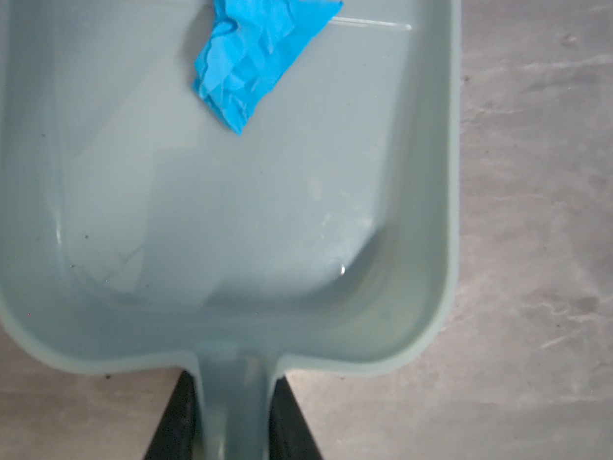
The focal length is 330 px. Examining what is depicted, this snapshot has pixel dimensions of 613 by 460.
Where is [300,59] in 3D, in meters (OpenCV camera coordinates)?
(-0.002, -0.051, 0.104)

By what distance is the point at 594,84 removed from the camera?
141 millimetres

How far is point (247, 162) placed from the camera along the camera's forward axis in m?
0.103

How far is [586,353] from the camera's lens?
0.159m

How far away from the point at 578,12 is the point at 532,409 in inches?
5.38

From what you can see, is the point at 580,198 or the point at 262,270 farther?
the point at 580,198

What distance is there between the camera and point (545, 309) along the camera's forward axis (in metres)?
0.150

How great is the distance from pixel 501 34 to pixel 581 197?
0.208ft

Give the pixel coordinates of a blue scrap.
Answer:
(257, 48)

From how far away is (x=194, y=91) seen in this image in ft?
0.311

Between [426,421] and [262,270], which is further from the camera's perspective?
[426,421]

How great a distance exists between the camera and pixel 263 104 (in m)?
0.102

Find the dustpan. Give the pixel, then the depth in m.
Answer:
[232,226], 0.104 m

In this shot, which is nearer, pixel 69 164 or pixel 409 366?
pixel 69 164

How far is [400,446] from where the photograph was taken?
140mm

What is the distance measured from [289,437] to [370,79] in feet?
0.325

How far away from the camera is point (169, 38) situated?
3.56 inches

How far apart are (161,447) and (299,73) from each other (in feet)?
0.333

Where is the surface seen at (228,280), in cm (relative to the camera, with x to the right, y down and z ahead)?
(-2.6, 1.5, 10.6)
